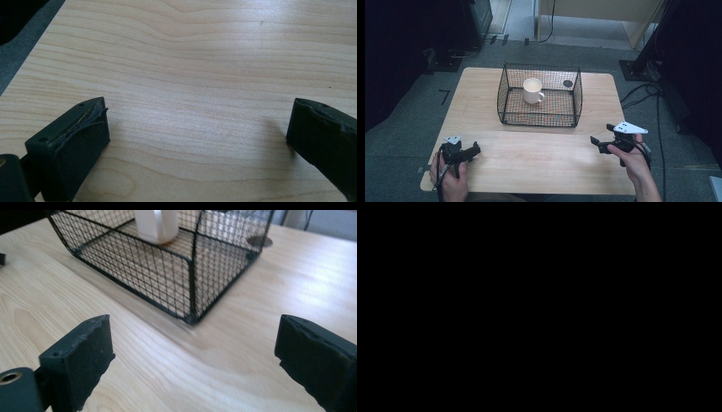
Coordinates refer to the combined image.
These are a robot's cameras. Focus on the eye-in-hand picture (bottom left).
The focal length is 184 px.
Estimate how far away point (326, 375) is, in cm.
6.5
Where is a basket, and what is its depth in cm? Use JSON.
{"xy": [189, 278], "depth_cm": 17.5}
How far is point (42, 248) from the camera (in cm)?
40.9
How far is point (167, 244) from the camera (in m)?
0.368
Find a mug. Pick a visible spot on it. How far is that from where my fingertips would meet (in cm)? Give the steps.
Where the fingertips would meet: at (192, 321), depth ≈ 11.2 cm
Mug: at (155, 224), depth ≈ 32.3 cm
Forward = object depth - fingertip depth = 32.3 - 11.2 = 21.1 cm
Right of the fingertips ≈ -4.9 cm
Down from the fingertips ≈ -16.1 cm
Straight-line distance = √(forward² + right² + down²) = √(21.1² + (-4.9)² + (-16.1)²) = 27.0 cm
